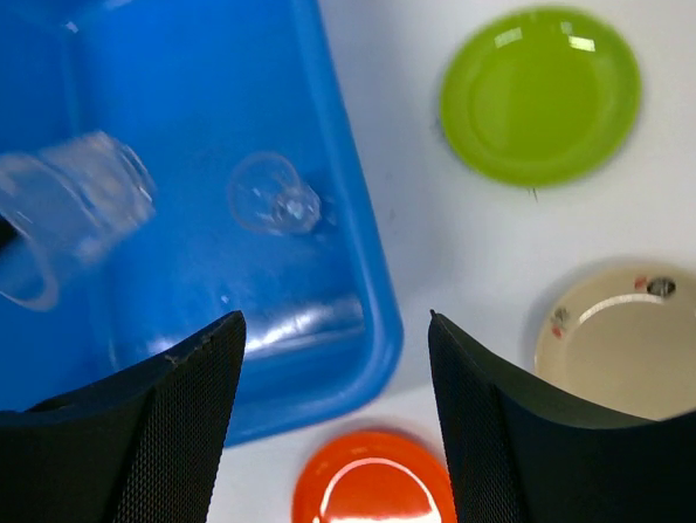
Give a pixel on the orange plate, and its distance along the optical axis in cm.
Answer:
[372, 496], 38.6 cm

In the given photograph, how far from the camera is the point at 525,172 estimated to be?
1.213 ft

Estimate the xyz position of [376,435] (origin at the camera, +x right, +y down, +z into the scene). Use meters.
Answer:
(0.023, 0.146, 0.382)

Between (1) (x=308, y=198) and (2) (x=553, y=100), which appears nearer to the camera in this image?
(2) (x=553, y=100)

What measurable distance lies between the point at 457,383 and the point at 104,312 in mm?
471

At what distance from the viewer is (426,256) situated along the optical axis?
397 mm

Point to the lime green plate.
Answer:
(542, 93)

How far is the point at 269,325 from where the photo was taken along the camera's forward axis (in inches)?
17.00

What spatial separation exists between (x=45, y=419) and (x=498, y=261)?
0.356 meters

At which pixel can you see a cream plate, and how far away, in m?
(635, 344), 0.337 m

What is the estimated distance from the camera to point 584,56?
36.3cm

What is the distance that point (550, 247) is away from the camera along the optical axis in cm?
36.7

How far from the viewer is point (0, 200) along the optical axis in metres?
0.203

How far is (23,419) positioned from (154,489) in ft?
0.099

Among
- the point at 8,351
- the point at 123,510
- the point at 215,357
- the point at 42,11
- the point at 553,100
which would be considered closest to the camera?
the point at 123,510

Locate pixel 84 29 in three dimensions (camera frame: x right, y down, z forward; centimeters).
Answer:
(-30.8, -27.1, 53.7)

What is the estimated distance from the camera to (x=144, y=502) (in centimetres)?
8.2

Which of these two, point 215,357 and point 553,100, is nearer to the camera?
point 215,357

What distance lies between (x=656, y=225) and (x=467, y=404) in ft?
1.077

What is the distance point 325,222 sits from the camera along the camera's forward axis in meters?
0.424
